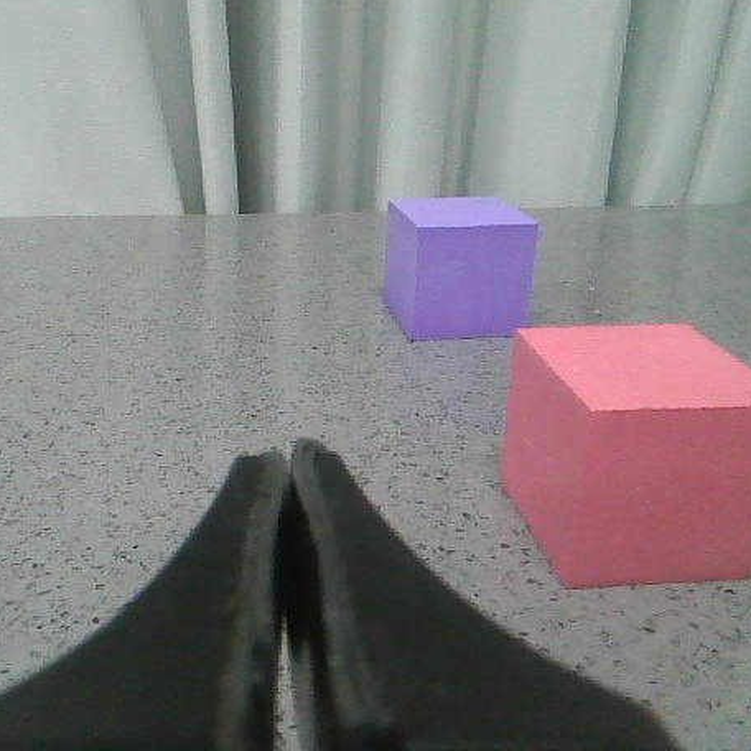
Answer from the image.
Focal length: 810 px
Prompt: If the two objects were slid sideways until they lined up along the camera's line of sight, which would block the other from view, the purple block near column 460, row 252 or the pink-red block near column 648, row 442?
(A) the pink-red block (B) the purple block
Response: A

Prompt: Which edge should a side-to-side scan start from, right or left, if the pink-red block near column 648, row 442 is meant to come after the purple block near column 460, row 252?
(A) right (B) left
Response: B

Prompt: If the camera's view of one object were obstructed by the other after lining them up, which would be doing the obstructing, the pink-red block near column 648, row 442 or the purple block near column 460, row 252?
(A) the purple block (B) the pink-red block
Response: B

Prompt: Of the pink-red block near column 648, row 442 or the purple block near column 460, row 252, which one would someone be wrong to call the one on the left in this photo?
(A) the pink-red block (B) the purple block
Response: A

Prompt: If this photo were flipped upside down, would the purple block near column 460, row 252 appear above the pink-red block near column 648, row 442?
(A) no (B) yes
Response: A

